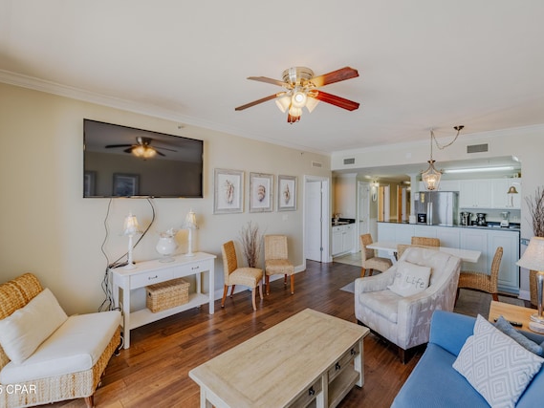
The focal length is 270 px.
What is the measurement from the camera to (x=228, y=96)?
113 inches

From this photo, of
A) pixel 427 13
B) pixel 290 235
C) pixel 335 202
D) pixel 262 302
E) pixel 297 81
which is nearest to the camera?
pixel 427 13

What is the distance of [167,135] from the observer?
3.38 m

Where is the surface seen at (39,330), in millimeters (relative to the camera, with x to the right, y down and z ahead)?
(-1738, 946, 2011)

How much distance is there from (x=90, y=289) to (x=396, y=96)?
3.86 meters

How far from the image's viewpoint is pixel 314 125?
12.9 feet

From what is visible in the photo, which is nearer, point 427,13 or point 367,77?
point 427,13

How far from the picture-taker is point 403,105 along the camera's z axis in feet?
10.1

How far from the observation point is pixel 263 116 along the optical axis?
11.5ft

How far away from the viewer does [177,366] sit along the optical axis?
8.05 ft

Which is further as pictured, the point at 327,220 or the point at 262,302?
the point at 327,220

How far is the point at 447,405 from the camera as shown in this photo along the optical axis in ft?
4.61

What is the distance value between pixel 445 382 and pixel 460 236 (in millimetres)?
4272

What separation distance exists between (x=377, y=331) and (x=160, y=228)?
2.78 metres

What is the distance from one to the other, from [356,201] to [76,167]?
21.4 feet

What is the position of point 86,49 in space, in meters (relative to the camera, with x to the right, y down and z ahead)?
(-1.38, -1.15, 2.00)

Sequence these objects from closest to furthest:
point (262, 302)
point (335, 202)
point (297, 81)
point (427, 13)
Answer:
1. point (427, 13)
2. point (297, 81)
3. point (262, 302)
4. point (335, 202)

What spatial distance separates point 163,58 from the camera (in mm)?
2121

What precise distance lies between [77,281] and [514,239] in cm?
632

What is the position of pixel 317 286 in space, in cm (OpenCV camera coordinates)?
(81, 145, 471)

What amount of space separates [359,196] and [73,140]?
6823mm

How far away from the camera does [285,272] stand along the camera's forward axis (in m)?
4.19

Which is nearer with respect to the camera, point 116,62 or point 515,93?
point 116,62
